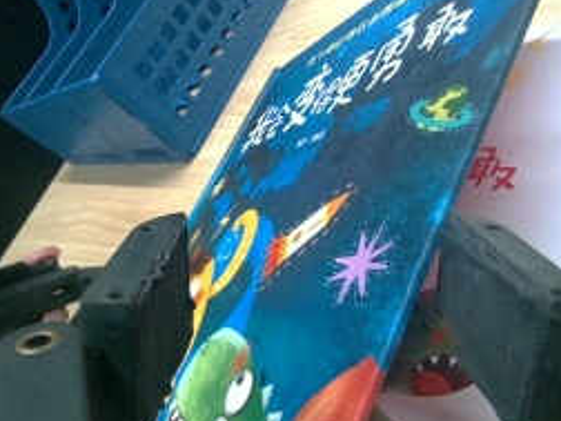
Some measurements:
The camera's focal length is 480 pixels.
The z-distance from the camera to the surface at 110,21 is 0.40 m.
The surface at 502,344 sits 0.08 m from the camera.
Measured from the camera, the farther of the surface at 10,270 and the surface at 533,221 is the surface at 10,270.
